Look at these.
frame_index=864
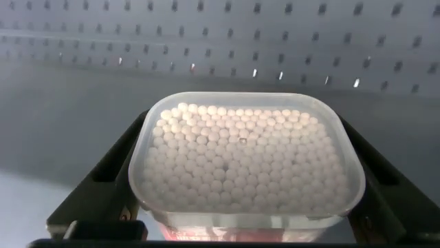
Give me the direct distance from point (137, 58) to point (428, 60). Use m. 0.297
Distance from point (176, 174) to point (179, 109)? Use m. 0.031
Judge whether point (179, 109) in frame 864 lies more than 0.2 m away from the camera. no
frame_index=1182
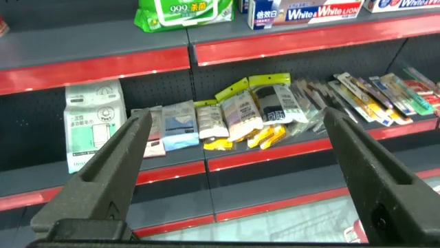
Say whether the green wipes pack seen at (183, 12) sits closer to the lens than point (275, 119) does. yes
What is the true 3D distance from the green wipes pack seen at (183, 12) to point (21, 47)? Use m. 0.319
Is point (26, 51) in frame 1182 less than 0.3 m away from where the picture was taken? no
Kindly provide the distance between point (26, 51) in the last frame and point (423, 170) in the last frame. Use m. 1.633
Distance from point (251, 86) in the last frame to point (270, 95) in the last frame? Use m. 0.090
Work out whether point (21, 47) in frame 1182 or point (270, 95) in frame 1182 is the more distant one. point (270, 95) in frame 1182
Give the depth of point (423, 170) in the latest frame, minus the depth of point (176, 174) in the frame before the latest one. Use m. 1.081
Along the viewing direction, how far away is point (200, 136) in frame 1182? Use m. 0.775
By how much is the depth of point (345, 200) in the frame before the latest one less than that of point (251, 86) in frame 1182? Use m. 0.776
